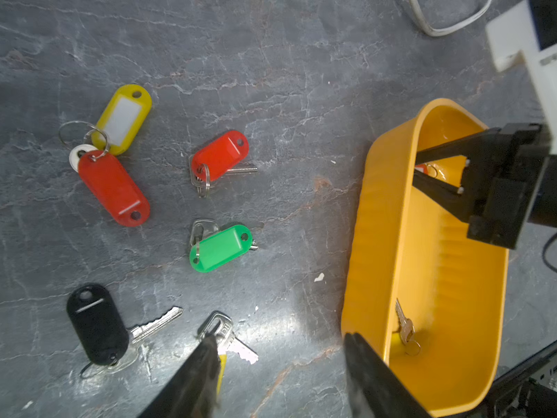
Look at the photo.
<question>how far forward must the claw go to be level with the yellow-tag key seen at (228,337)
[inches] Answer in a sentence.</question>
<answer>For the fingertips to be even with the yellow-tag key seen at (228,337), the arm must advance 2.3 inches.</answer>
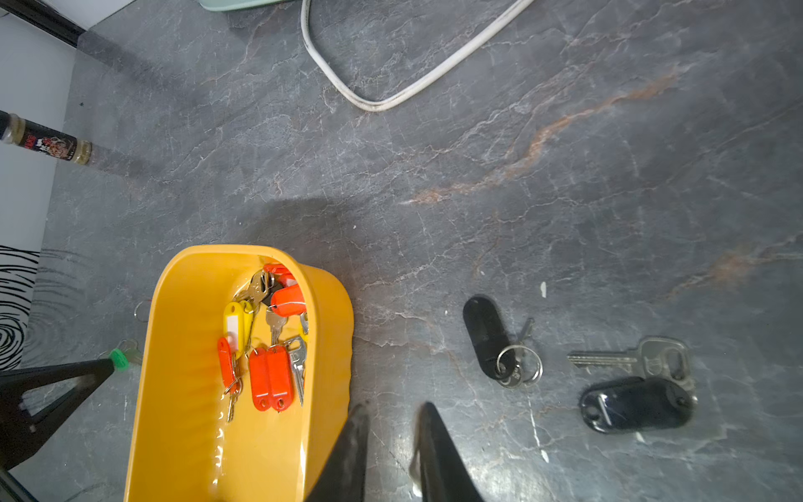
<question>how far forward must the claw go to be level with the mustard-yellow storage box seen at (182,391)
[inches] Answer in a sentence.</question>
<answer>For the fingertips to be even with the mustard-yellow storage box seen at (182,391), the arm must advance 3.9 inches.</answer>
